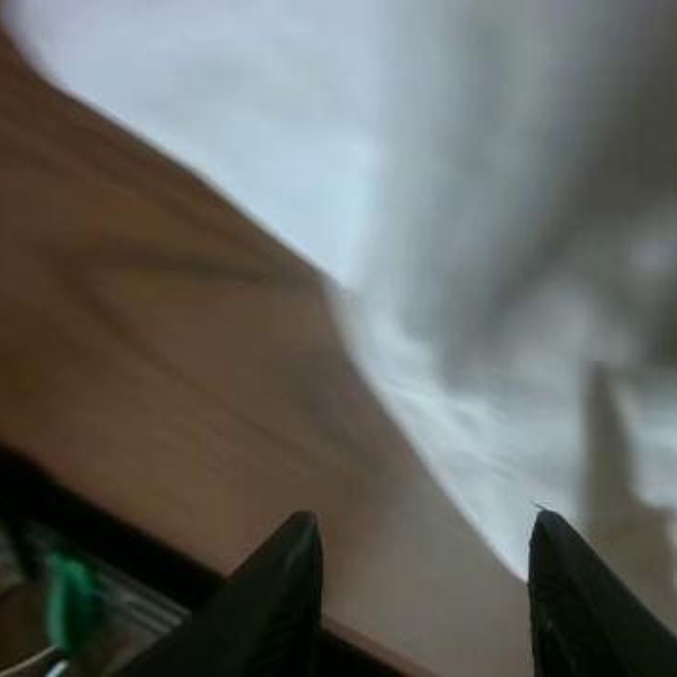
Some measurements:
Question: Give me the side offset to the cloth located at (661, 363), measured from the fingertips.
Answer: right 56 millimetres

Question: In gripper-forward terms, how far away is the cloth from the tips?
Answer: roughly 59 millimetres

